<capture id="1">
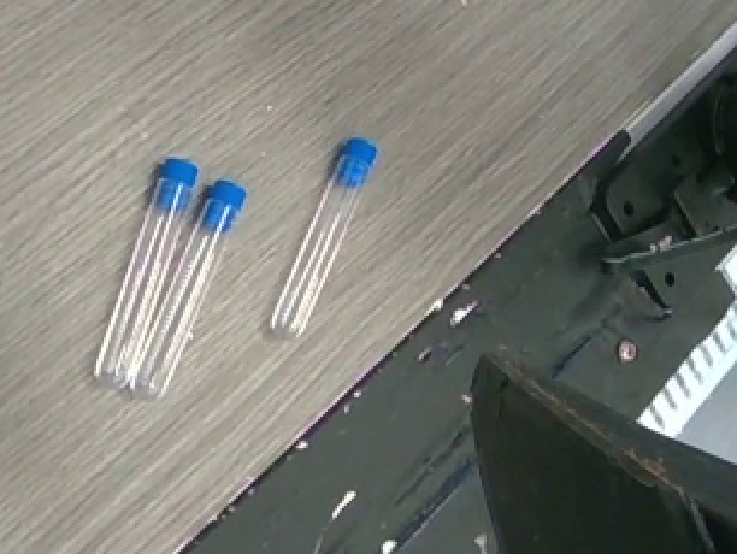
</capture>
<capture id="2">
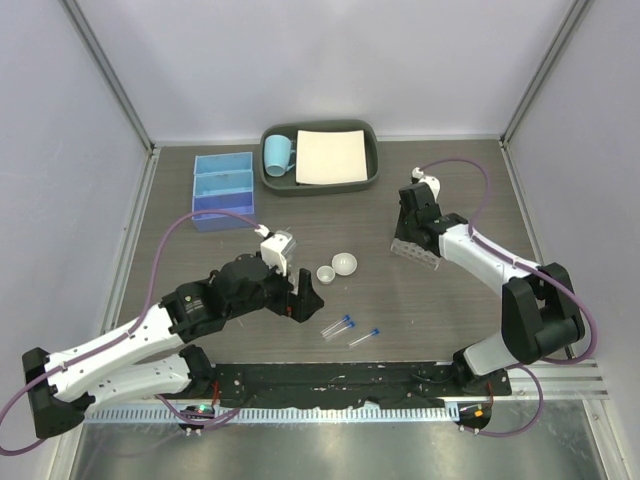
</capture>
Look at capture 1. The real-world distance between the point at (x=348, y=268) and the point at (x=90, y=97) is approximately 12.0 cm.
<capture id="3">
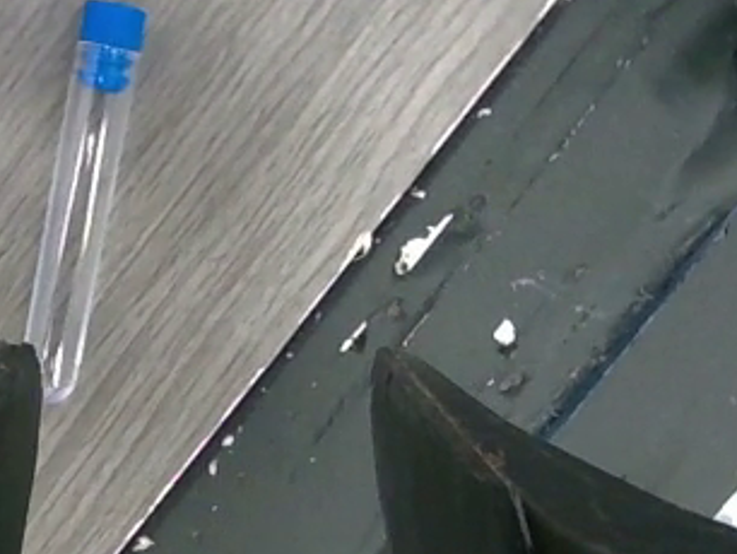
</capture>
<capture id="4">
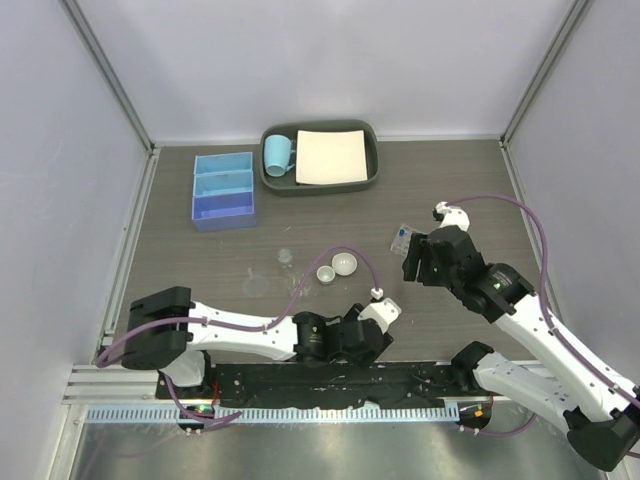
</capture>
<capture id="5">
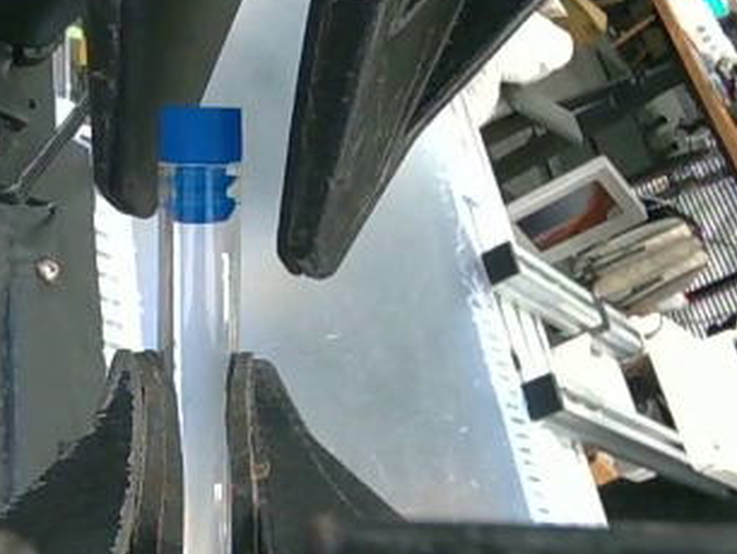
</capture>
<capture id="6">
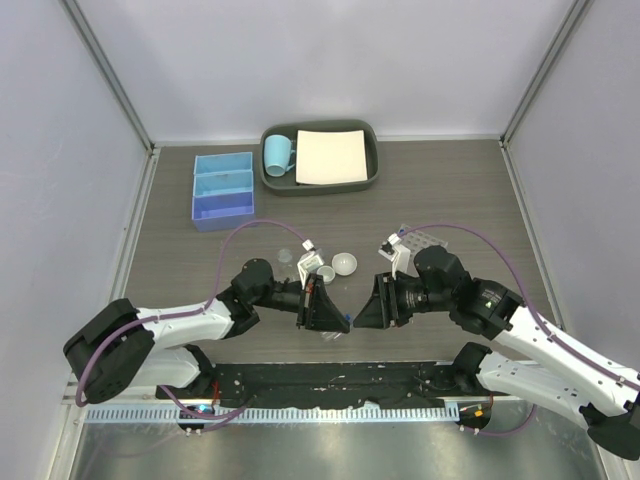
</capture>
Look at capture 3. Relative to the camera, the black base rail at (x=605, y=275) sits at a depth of 22.4 cm.
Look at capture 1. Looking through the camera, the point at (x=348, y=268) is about 37.7 cm away.
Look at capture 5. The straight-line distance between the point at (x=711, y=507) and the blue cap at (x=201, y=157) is 98.7 cm.
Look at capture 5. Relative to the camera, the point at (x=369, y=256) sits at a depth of 61.9 cm.
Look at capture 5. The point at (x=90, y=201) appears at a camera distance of 41.3 cm.
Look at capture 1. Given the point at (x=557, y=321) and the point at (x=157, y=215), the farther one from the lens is the point at (x=557, y=321).
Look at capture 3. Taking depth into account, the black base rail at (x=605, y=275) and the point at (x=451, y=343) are 3.8 cm apart.
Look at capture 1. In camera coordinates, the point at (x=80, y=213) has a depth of 31.8 cm.
